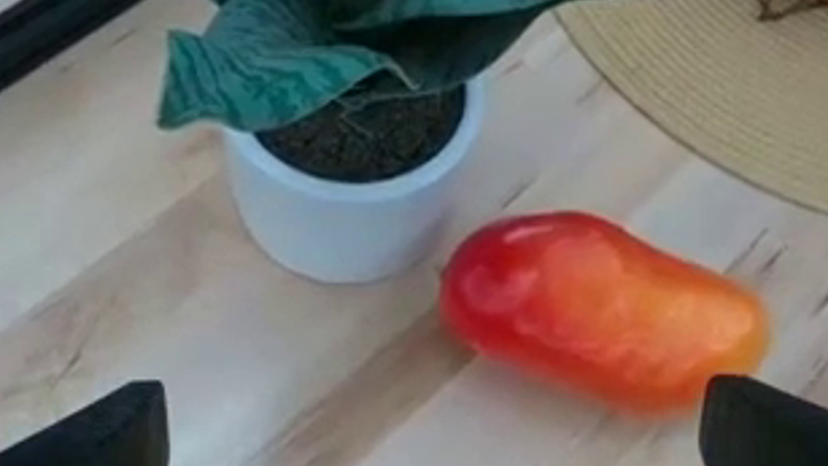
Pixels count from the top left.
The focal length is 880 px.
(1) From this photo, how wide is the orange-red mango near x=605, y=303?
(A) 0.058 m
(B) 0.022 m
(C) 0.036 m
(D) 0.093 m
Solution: (A) 0.058 m
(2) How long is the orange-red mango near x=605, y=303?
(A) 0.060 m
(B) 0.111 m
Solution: (B) 0.111 m
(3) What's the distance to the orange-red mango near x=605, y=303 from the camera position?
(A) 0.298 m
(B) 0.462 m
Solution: (A) 0.298 m
